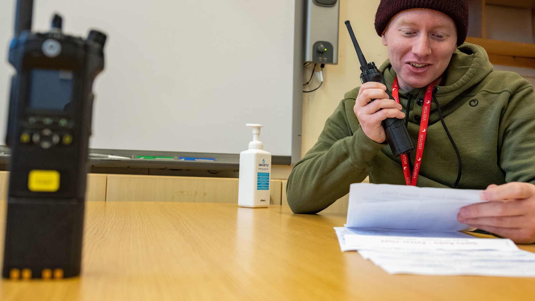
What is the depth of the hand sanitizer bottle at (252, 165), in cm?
118.2
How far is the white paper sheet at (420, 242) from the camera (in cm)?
57.3
